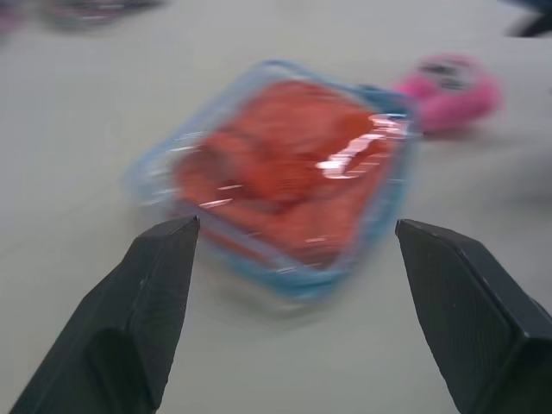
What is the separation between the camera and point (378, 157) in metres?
0.26

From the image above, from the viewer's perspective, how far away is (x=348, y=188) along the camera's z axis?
24.8cm

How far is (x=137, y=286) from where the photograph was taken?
0.206ft

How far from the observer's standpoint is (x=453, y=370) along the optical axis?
0.07m

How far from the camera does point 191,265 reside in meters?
0.10

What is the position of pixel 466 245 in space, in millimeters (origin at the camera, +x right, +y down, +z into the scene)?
(41, 8, 72)

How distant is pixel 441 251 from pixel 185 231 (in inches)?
2.48

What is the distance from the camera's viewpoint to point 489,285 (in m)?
0.06

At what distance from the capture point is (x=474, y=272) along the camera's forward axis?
0.07 m

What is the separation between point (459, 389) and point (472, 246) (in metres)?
0.03

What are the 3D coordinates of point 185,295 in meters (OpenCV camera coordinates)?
(-0.023, 0.023, 0.088)

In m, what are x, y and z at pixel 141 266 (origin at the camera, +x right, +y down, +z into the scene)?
(-0.027, 0.012, 0.068)

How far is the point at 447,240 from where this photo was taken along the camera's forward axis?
0.246ft

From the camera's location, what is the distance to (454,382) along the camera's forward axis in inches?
2.67
